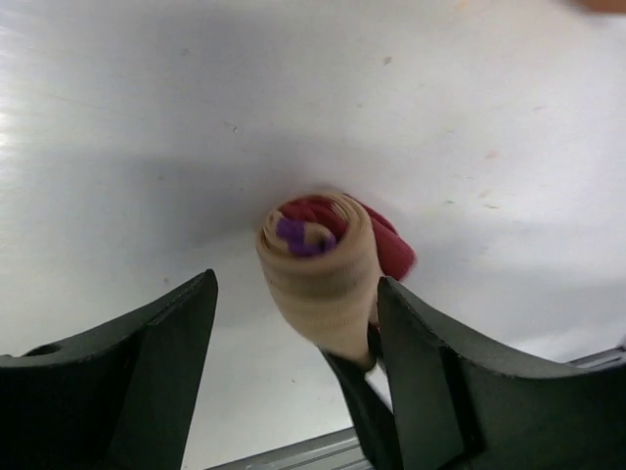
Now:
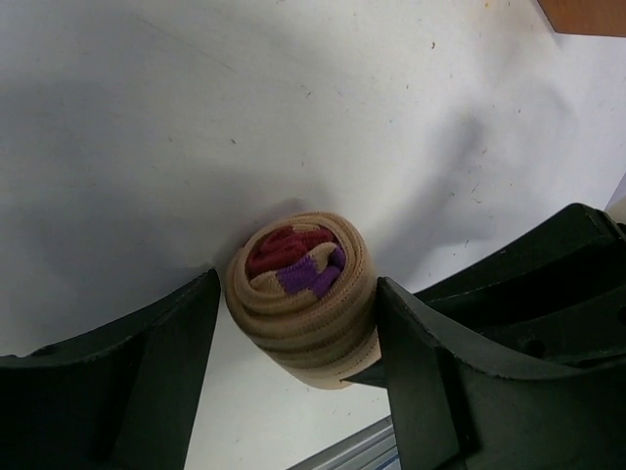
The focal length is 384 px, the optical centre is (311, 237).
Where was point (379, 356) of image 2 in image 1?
moved
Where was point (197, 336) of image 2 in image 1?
on the gripper
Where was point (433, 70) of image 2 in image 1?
[394, 87]
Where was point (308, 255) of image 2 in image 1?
moved
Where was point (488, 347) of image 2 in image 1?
on the gripper
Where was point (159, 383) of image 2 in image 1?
on the gripper
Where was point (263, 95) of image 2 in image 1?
[187, 139]
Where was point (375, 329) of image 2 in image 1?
moved
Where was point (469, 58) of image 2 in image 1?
[445, 68]
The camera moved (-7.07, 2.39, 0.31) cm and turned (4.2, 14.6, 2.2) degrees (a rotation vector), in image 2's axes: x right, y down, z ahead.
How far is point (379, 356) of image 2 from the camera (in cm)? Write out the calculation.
In image 1: it moved, so can't triangulate
Estimated depth ≈ 16.1 cm
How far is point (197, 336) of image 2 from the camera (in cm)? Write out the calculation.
In image 1: it moves with the camera, so can't triangulate
Estimated depth ≈ 12.1 cm
